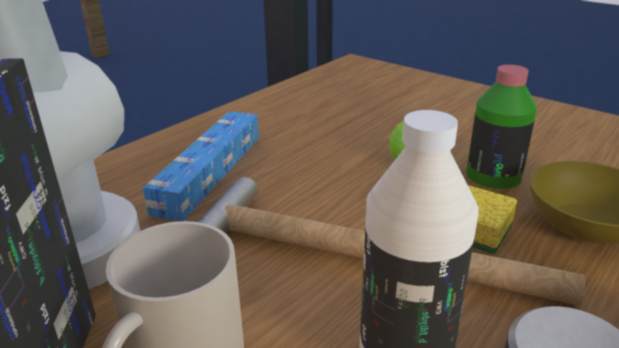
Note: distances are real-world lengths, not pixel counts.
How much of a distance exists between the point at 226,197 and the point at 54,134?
0.597ft

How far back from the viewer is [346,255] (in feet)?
1.609

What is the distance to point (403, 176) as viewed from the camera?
31.2cm

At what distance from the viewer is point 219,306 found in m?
0.346

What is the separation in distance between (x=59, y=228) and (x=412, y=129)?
24.7 cm

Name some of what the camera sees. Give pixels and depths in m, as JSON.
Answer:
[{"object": "box", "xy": [200, 167], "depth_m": 0.574}, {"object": "hammer", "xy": [353, 246], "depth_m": 0.479}, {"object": "bottle", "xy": [502, 130], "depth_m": 0.562}, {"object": "bowl", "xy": [579, 199], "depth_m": 0.561}]

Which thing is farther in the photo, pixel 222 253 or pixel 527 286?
pixel 527 286

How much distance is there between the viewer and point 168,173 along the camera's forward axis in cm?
56.3

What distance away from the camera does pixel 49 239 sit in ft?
1.162

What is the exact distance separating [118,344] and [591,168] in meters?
0.484

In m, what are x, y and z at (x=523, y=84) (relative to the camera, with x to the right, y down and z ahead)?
(0.219, -0.092, 0.554)

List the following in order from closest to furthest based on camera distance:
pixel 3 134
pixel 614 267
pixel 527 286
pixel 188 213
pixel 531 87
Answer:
pixel 3 134
pixel 527 286
pixel 614 267
pixel 188 213
pixel 531 87

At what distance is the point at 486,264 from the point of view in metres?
0.446

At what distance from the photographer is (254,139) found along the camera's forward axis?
69.7cm

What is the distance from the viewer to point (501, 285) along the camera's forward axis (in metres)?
0.444

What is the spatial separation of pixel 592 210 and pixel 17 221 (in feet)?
1.685

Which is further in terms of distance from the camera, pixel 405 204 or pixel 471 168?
pixel 471 168

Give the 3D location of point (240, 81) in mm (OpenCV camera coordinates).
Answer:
(-352, -476, 2768)
